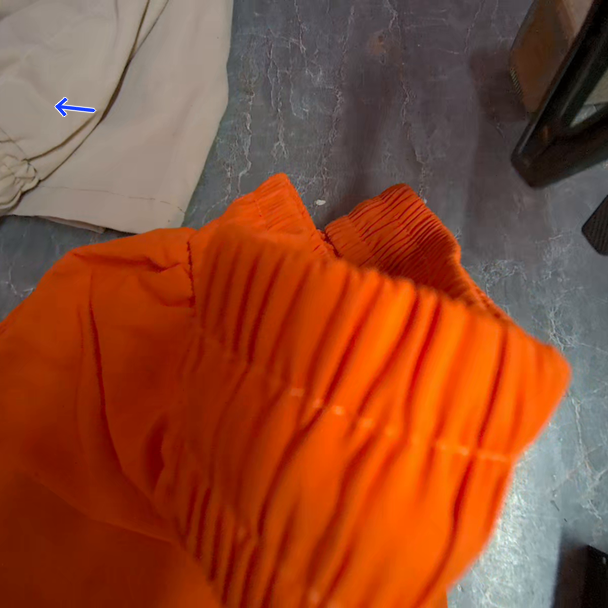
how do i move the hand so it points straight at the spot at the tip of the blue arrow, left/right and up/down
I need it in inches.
Pointing the fingers straight at the spot at the tip of the blue arrow calls for a shift of 6.3 inches to the left and 3.7 inches up.

